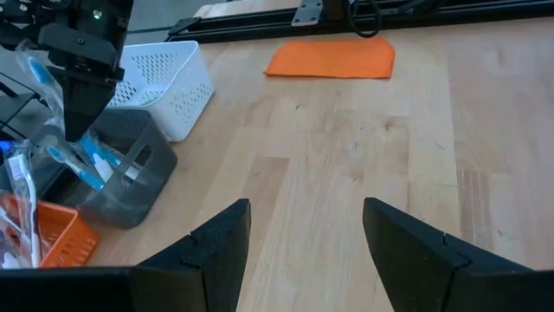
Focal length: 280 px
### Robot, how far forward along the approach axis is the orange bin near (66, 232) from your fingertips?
Roughly 16.1 cm ahead of the tips.

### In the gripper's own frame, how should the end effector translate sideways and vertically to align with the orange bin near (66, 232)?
You'd move 24.4 cm left and 12.4 cm down.

